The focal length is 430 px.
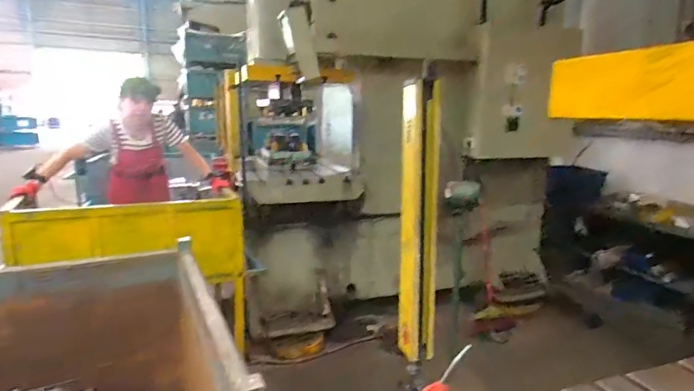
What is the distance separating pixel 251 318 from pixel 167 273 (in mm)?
859

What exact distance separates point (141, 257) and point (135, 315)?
9.12 inches

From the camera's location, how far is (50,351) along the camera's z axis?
164.2 centimetres

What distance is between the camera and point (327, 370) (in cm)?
194.6

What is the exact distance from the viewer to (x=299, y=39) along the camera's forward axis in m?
2.24

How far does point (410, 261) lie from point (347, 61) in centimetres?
210.0

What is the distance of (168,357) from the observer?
1.75m

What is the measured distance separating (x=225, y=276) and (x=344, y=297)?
82.0 cm

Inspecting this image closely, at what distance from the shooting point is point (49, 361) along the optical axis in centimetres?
163.7

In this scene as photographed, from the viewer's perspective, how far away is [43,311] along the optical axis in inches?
64.60

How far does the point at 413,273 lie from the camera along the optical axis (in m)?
0.89

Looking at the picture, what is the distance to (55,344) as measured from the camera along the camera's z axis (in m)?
1.65

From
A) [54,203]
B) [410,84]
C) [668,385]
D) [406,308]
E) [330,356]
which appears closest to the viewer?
[410,84]

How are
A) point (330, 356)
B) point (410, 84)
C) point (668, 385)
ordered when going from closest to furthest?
point (410, 84), point (668, 385), point (330, 356)

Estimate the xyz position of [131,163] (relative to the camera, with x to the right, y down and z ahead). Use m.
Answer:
(-1.101, -0.162, 2.210)

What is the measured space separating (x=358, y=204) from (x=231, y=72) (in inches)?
48.76

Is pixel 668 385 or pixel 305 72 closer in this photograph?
pixel 668 385

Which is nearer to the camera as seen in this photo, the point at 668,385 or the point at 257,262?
the point at 668,385

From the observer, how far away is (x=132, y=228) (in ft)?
6.24

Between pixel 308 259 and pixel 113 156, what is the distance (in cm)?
129.9

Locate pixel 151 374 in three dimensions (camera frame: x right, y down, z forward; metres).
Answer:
(-0.785, 0.718, 1.728)

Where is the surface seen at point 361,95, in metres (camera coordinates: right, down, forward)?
(0.091, -0.642, 2.780)
